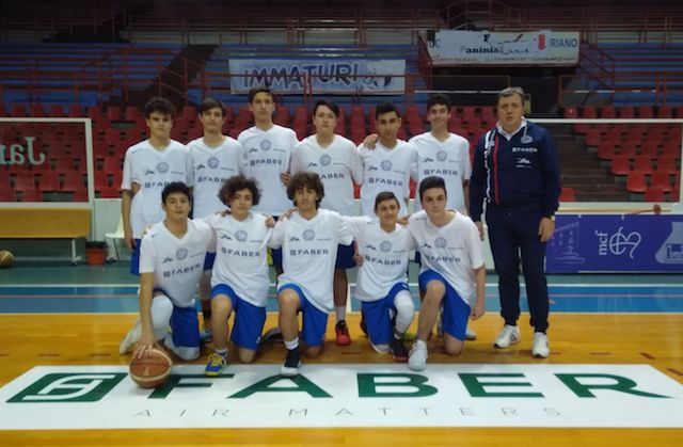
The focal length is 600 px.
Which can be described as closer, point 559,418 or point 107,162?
point 559,418

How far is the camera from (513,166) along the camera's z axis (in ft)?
13.3

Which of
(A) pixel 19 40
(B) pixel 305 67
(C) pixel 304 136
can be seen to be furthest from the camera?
(A) pixel 19 40

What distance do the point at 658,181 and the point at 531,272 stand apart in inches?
243

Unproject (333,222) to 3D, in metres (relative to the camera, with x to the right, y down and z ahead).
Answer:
(-0.06, -0.01, 4.11)

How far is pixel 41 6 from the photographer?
63.0 feet

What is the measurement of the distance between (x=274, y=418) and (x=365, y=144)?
218 cm

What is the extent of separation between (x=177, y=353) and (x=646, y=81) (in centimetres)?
1500

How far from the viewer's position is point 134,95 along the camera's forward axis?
526 inches

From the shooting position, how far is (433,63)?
1372 centimetres

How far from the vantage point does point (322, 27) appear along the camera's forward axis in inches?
725

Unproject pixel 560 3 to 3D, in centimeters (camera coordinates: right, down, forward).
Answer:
(749, -750, 2036)

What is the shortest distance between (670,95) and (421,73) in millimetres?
6082

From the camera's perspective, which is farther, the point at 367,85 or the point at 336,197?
the point at 367,85

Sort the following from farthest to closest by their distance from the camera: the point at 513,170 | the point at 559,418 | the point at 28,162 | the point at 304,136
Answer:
the point at 304,136, the point at 28,162, the point at 513,170, the point at 559,418

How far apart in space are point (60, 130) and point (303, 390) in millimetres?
6713

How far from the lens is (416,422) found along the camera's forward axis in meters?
3.05

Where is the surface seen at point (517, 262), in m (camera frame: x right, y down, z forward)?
(1.25, 0.28, 4.24)

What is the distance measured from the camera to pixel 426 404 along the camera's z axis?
3.29 meters

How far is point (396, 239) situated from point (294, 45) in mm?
13894

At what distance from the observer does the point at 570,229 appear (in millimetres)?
7418

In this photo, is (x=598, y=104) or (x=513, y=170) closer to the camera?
(x=513, y=170)

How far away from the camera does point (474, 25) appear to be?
58.6 feet
